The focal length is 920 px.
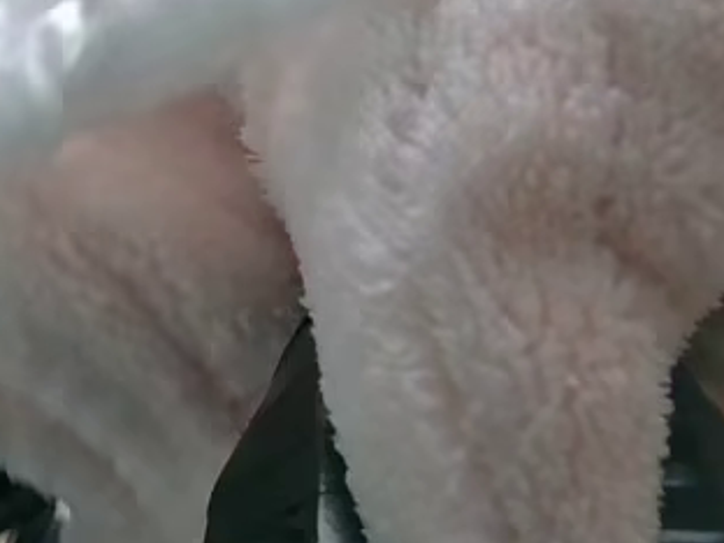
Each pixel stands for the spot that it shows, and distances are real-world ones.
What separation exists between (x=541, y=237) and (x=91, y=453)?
2.46 inches

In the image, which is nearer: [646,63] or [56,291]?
[646,63]

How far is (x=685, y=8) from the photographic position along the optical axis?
2.35 inches

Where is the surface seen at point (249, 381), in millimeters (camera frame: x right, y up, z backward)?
(-11, -11, -91)

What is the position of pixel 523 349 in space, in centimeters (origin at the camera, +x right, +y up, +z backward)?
(1.0, -0.5, -5.7)

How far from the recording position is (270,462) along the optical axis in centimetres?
6.4

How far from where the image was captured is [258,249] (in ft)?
0.293

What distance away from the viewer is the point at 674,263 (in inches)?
2.42

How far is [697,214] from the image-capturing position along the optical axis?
0.061 meters

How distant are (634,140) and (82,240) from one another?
5.4 centimetres

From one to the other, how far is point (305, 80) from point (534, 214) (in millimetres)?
21

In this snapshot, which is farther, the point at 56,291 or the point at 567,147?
the point at 56,291

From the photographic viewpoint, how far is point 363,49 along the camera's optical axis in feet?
0.215

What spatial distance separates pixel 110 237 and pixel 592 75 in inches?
1.96

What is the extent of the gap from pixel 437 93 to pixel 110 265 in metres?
0.042

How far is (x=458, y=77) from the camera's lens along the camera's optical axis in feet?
0.199

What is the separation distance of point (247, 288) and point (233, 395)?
11mm

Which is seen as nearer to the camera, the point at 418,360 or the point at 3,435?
the point at 418,360

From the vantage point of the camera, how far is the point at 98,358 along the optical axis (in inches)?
3.65

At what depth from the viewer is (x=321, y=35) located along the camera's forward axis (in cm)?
6.8

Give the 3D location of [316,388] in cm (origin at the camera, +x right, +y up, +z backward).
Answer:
(-0.3, -0.9, -6.8)
